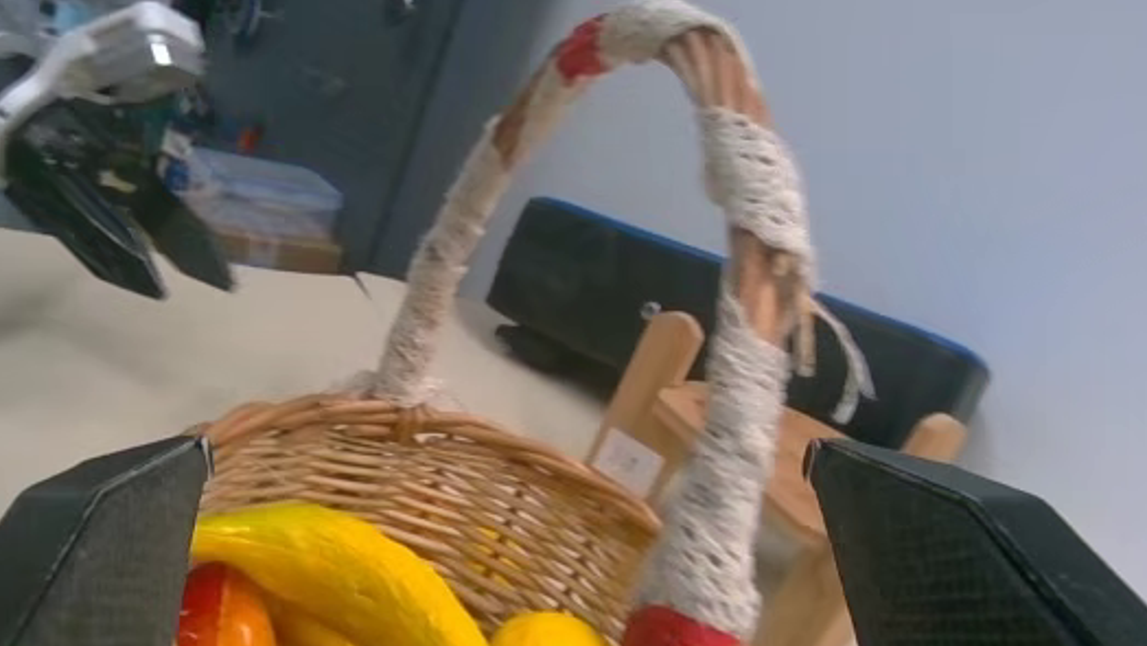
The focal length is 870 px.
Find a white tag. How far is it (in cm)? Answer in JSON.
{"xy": [622, 458], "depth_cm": 53.3}
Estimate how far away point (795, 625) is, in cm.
41.4
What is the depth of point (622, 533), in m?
0.330
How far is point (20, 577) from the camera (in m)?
0.062
